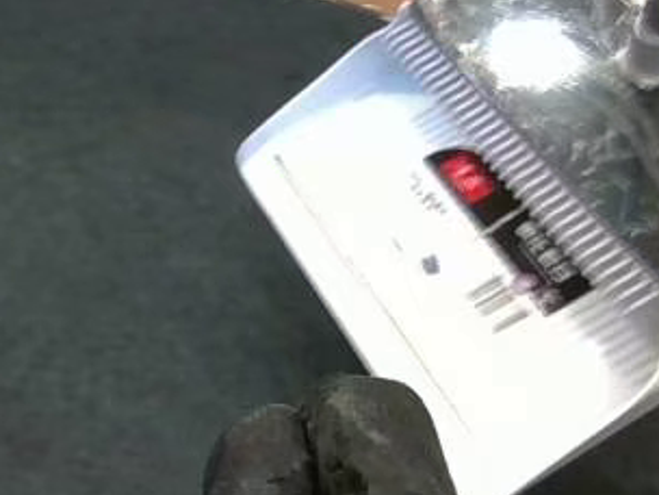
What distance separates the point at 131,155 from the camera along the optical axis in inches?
28.30

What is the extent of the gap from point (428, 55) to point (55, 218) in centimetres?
34.0

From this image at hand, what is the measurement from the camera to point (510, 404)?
397mm

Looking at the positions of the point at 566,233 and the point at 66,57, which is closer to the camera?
the point at 566,233

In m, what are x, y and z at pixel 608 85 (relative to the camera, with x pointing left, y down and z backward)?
(-0.128, -0.075, -0.421)

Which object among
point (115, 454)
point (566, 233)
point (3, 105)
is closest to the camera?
point (566, 233)

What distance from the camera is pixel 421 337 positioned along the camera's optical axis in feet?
1.393

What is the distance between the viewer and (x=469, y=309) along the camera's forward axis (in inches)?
16.60

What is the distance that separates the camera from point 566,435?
14.94 inches

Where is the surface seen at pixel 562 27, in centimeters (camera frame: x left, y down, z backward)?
(-11.2, -10.7, -44.0)

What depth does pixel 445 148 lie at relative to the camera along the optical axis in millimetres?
453

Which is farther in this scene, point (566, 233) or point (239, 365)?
point (239, 365)

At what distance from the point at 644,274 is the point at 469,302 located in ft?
0.257

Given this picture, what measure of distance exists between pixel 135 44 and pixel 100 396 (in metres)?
0.375

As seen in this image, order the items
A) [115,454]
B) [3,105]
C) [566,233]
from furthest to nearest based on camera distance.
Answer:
[3,105], [115,454], [566,233]

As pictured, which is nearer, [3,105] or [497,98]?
[497,98]

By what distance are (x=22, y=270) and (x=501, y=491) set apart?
16.02 inches

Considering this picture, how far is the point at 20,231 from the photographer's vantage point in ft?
2.170

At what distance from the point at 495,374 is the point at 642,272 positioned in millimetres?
77

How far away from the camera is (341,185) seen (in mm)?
470

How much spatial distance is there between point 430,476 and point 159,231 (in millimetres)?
607

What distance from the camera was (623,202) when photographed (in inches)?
15.78

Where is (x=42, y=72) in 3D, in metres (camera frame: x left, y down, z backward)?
(0.260, -0.159, -0.783)
